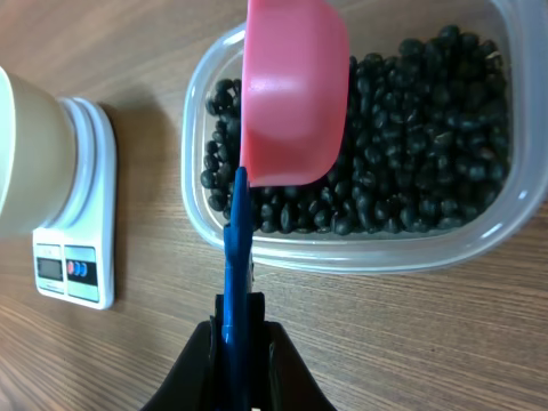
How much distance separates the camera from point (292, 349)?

around 7.7cm

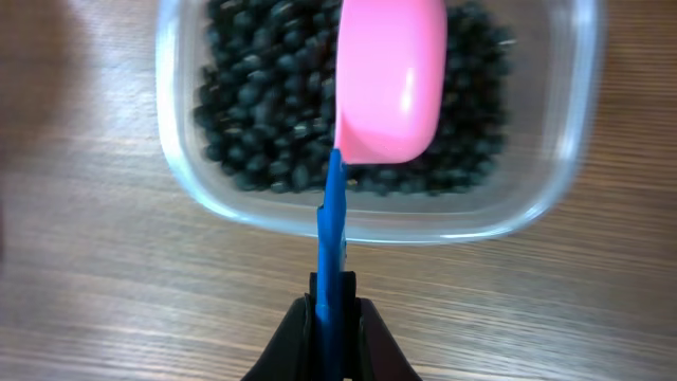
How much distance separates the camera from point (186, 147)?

around 13.6cm

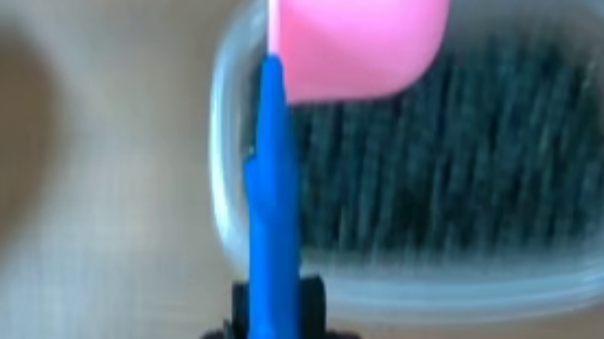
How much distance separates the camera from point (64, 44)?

around 36.0cm

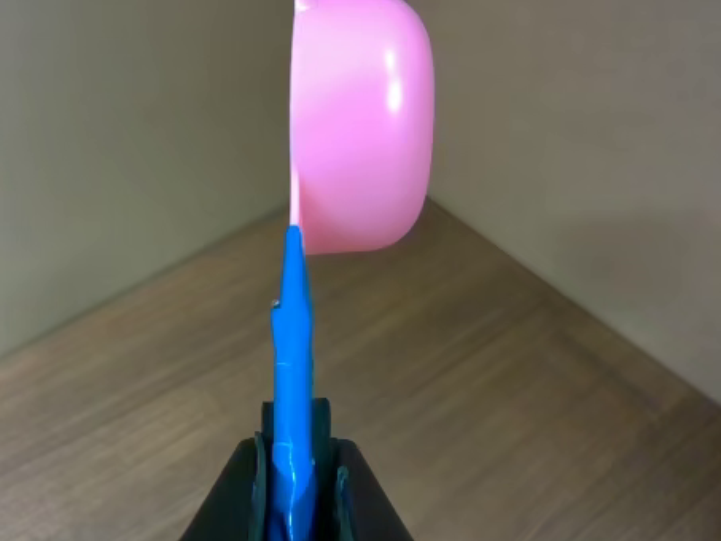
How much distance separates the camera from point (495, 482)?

around 39.1cm

